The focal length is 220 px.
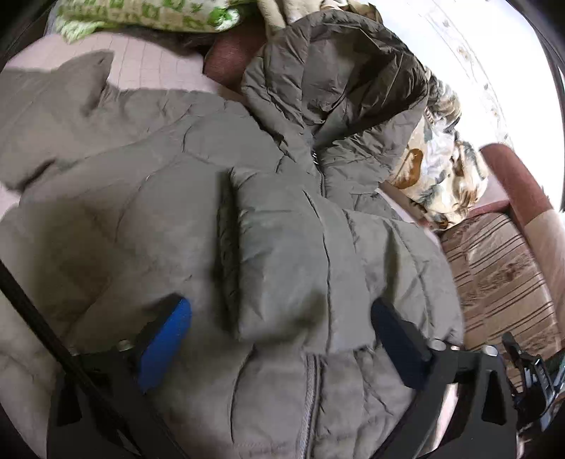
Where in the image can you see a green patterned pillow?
(141, 17)

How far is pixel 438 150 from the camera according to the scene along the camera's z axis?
0.415 m

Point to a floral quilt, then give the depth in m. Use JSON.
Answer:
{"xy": [438, 176], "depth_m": 0.422}

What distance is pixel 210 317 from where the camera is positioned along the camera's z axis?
0.385 feet

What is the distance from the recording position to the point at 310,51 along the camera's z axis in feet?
0.747

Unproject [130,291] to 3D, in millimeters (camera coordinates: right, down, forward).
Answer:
(-82, 31, 95)

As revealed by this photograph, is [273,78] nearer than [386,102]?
Yes

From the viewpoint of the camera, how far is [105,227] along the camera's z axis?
0.097 meters

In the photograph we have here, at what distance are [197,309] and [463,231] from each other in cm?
83.2

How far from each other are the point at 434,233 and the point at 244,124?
0.750 m

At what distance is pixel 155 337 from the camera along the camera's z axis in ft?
0.231

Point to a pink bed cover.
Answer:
(148,67)

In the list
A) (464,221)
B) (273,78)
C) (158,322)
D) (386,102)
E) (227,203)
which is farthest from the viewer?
(464,221)

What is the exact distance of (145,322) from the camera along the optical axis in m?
0.093

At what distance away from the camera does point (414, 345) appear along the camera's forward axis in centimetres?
6.4

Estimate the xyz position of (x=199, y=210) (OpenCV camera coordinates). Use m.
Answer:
(-0.057, -0.018, 0.144)

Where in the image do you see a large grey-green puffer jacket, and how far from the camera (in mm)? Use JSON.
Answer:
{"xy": [169, 219], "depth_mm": 127}

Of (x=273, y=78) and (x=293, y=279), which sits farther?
(x=273, y=78)

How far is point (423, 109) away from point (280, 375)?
40.7 centimetres

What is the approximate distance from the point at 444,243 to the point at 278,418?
0.796 meters

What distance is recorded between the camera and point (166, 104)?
176 mm
